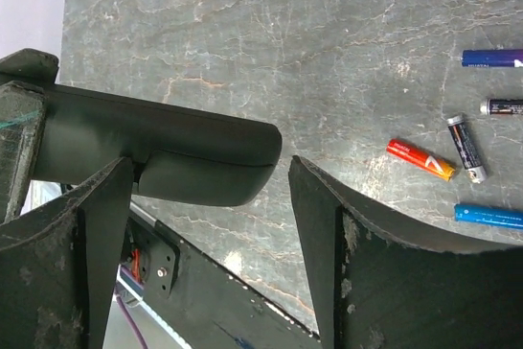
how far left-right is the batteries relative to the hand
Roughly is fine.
right 14 cm
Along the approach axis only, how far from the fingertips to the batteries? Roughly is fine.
6 cm
